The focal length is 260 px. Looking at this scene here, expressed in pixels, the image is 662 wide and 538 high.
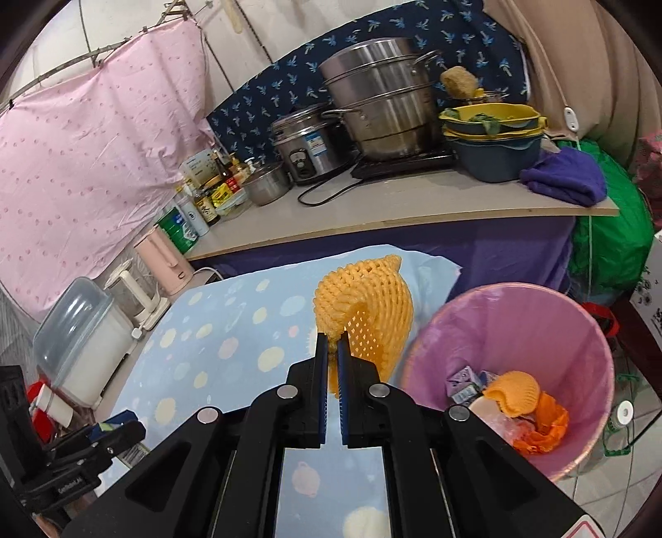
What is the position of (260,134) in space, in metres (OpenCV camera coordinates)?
(-0.358, -0.707, 1.088)

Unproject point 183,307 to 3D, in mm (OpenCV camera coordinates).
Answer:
(-419, 82, 628)

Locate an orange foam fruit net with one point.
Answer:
(364, 306)

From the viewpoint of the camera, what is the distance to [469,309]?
0.949 ft

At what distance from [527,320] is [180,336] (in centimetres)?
67.6

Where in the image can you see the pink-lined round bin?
(579, 331)

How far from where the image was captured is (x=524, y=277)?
0.518 meters

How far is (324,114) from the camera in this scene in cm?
55.5

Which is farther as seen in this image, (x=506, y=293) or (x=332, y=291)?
(x=506, y=293)

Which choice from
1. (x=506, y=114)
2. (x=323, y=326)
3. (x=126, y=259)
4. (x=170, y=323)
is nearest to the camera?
(x=323, y=326)

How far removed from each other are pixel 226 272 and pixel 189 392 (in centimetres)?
51.8

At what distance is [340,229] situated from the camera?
53.4 centimetres

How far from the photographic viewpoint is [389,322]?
14.1 centimetres

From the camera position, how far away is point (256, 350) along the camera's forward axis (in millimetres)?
395

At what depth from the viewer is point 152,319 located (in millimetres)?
696

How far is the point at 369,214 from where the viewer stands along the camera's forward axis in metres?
0.522

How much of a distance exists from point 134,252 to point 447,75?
1276 mm

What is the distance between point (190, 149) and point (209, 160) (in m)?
0.132

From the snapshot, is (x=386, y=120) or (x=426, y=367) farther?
(x=386, y=120)
